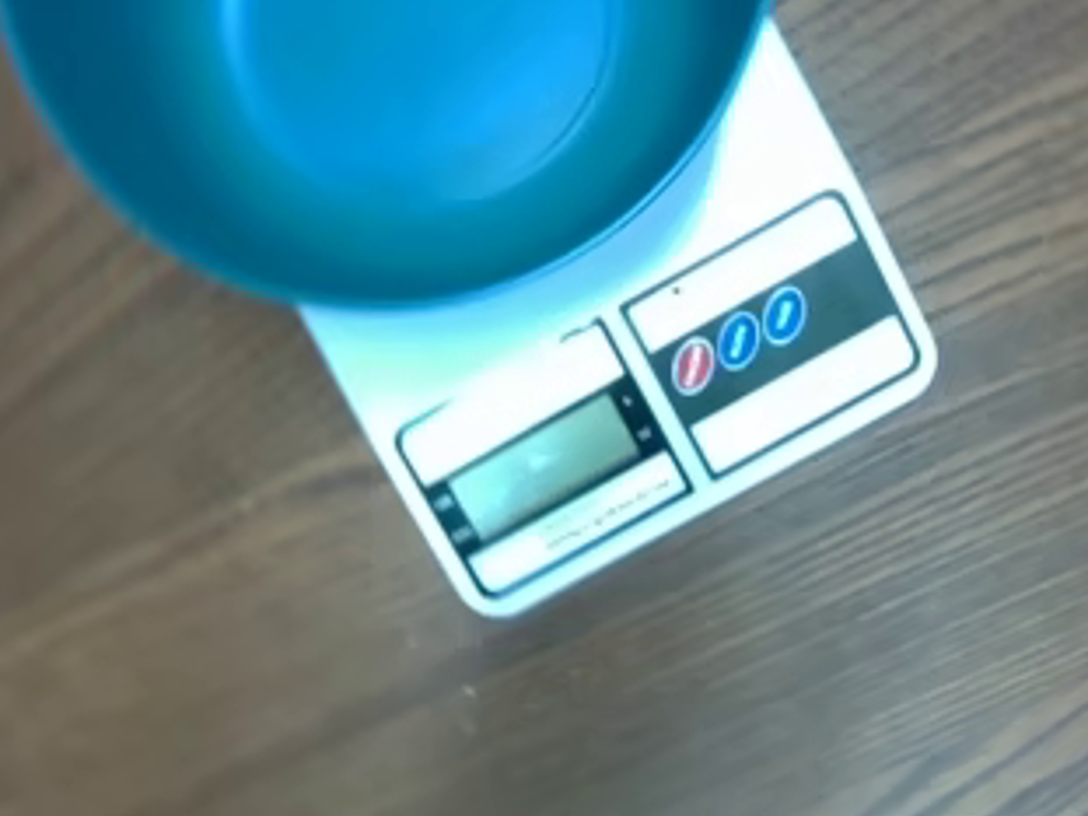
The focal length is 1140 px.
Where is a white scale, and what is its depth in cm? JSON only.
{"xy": [589, 404], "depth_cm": 32.1}
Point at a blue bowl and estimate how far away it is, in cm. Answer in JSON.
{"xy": [379, 106], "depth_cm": 30.0}
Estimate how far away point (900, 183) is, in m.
0.331
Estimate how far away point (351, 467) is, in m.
0.345
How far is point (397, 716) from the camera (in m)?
0.351
